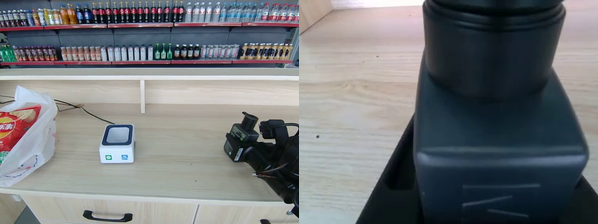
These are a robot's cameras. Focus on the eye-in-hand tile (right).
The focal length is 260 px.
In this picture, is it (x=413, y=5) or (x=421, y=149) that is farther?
(x=413, y=5)

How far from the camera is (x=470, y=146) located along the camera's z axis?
5.7 centimetres

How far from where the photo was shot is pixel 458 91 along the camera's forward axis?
0.067 m

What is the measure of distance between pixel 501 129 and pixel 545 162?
0.040 feet

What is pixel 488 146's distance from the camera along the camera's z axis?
0.187 ft

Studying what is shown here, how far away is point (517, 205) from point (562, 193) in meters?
0.012

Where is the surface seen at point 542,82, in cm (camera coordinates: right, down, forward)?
(2.5, -0.8, 6.8)

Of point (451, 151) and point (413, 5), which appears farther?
point (413, 5)

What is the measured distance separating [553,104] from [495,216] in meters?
0.034

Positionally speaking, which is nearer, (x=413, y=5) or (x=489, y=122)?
(x=489, y=122)

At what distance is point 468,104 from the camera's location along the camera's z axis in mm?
65

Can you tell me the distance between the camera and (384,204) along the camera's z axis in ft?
0.236

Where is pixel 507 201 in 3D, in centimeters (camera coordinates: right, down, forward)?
(1.5, 2.3, 6.3)

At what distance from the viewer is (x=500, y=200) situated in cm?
6.3

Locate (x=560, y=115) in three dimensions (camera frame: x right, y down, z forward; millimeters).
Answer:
(28, 1, 63)

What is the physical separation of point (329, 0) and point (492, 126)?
0.469 m

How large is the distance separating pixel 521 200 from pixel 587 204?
0.026m

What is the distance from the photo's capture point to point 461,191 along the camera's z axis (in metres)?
0.061

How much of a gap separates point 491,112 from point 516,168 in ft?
0.049

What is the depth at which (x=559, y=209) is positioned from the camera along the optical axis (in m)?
0.065

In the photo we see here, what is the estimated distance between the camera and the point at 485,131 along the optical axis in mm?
60
